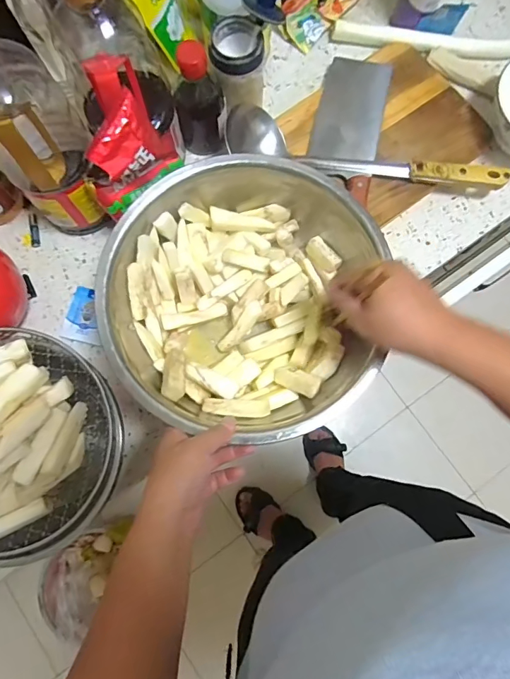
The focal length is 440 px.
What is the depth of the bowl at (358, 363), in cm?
48.3
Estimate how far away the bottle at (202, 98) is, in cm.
52.0
